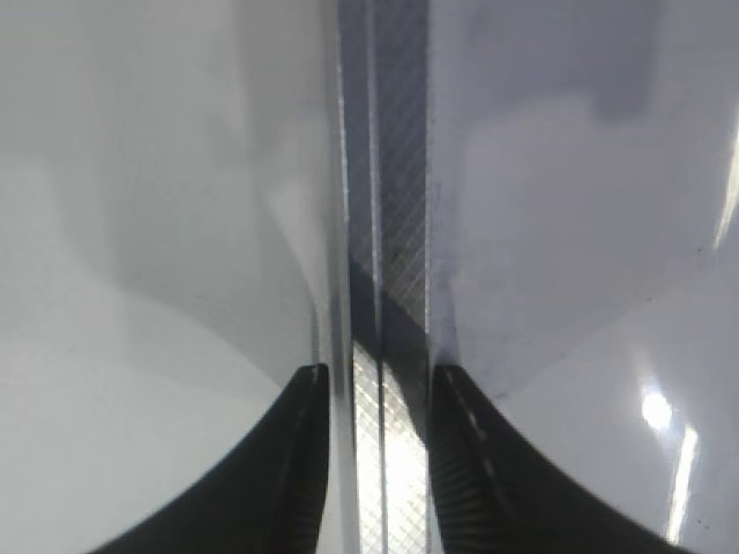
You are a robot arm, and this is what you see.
Question: how far is pixel [549, 440] from pixel [534, 404] in real life
I need it in m. No need to be exact.
Answer: 0.01 metres.

Question: Pixel [534, 404] vs pixel [574, 485]: is the first one farther from the camera?
a. No
b. Yes
Answer: b. Yes

Question: Guess how far pixel [158, 117] is from the lens.
a. 0.22 metres
b. 0.10 metres
Answer: b. 0.10 metres

